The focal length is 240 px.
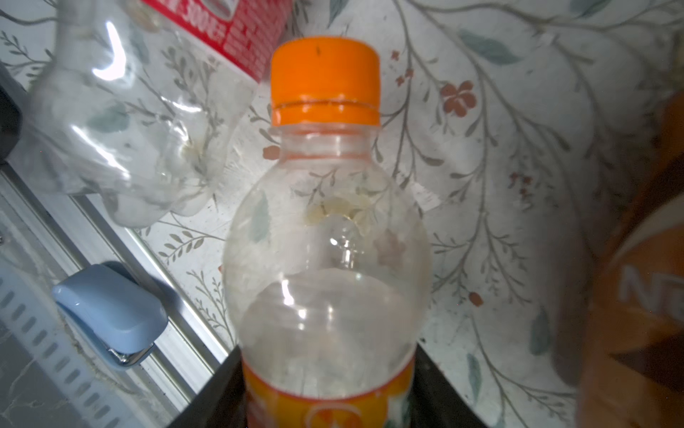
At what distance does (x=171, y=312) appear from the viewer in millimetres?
151

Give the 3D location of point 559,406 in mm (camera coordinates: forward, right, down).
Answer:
(125, 121, 97)

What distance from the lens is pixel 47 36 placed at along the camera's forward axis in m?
0.132

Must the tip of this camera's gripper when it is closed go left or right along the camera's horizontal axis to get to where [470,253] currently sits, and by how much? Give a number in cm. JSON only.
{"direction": "right", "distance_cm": 7.1}

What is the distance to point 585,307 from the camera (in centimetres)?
11.6

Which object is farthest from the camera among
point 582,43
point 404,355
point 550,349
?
point 550,349

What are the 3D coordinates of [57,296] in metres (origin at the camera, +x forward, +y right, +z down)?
(0.133, -0.151, 0.045)

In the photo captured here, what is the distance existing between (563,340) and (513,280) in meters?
0.038

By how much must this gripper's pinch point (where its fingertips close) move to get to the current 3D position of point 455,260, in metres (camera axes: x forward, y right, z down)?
(0.027, 0.064, -0.026)

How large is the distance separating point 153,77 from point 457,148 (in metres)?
0.159

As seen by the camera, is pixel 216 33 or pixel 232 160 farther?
pixel 232 160

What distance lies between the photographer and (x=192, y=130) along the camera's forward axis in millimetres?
129

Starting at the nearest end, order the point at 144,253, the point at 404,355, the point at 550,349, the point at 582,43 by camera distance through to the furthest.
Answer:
1. the point at 404,355
2. the point at 582,43
3. the point at 550,349
4. the point at 144,253

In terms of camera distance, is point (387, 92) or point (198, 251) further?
point (198, 251)

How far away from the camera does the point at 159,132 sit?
13.2 centimetres

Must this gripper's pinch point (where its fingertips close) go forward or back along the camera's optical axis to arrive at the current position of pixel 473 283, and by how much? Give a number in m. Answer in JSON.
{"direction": "forward", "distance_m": 0.027}

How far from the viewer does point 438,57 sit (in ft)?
0.354

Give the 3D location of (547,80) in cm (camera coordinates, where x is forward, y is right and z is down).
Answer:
(10.4, 9.4, -5.2)

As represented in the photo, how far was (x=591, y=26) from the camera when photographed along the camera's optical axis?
99 millimetres

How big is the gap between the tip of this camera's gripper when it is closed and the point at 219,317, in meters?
0.085

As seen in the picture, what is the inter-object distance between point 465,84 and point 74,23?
204mm

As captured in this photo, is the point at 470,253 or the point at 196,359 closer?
the point at 470,253

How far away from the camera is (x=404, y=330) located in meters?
0.066

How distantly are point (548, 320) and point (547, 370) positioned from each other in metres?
0.026

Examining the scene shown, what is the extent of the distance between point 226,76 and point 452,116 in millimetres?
113

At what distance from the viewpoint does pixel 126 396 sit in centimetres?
16.3

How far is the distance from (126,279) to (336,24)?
0.577 ft
